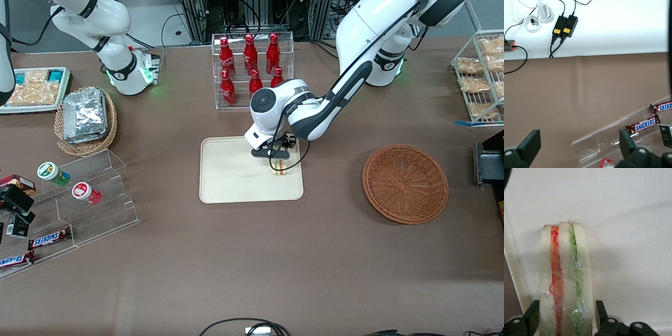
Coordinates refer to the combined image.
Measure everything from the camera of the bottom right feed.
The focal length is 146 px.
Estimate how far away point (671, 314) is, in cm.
18.8
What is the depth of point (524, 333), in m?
0.094
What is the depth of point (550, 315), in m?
0.121
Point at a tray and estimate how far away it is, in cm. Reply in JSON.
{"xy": [638, 224], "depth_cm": 16.6}
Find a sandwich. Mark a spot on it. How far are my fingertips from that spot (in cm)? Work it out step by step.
Where the fingertips would meet: pixel (569, 306), depth: about 16.3 cm
Sandwich: pixel (565, 280), depth: about 13.2 cm
Forward = object depth - fingertip depth = 13.2 - 16.3 = -3.1 cm
Right of the fingertips: about 0.0 cm
Down from the fingertips: about -3.3 cm
Total distance = sqrt(forward^2 + right^2 + down^2) = sqrt((-3.1)^2 + 0.0^2 + (-3.3)^2) = 4.5 cm
